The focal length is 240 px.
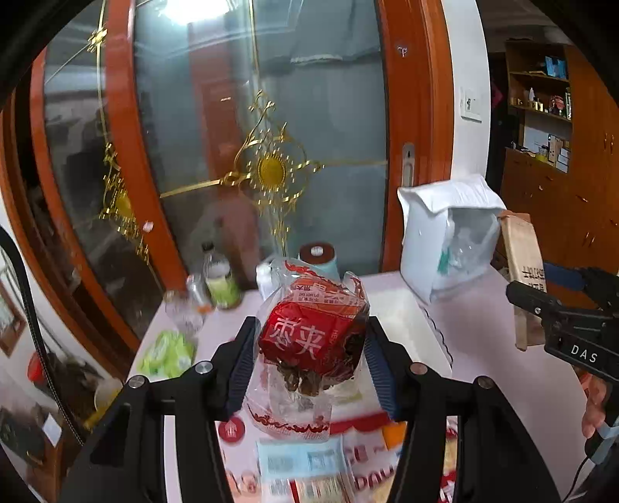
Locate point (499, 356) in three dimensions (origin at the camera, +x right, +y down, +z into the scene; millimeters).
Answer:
(453, 222, 392)

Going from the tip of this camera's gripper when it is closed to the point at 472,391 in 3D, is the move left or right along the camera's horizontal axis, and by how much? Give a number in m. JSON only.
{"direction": "right", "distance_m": 0.056}

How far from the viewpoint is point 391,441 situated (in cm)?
29.9

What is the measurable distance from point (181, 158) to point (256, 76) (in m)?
0.262

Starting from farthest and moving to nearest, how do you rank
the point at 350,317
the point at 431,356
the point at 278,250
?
1. the point at 278,250
2. the point at 431,356
3. the point at 350,317

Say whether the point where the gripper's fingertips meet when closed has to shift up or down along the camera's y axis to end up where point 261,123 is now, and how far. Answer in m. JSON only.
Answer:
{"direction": "up", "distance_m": 0.345}

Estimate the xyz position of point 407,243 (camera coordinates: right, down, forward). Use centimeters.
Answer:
(25.7, -4.7, 57.1)

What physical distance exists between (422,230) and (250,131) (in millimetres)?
448

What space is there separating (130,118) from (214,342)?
59.5cm

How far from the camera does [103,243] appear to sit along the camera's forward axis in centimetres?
58.6

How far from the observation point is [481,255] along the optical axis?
503 millimetres

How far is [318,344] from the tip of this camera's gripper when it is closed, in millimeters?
40

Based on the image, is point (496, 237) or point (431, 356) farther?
point (496, 237)

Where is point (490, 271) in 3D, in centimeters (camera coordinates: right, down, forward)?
(62.5, 3.2, 63.6)

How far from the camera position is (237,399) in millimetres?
71

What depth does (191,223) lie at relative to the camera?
22.63 inches

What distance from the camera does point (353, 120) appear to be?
18.96 inches

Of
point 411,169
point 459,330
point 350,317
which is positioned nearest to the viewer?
point 350,317

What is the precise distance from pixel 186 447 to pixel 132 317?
3.417 feet

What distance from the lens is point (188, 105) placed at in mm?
406

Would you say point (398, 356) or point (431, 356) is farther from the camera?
point (431, 356)

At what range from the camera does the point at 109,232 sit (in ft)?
1.867

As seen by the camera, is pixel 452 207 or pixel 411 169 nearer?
pixel 452 207

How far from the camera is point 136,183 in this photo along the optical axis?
464 millimetres

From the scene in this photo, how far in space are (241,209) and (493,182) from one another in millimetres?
2152

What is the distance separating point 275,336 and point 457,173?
67.6 centimetres

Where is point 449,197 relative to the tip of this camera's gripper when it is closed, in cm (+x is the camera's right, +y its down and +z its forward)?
(29.7, -17.1, 29.0)
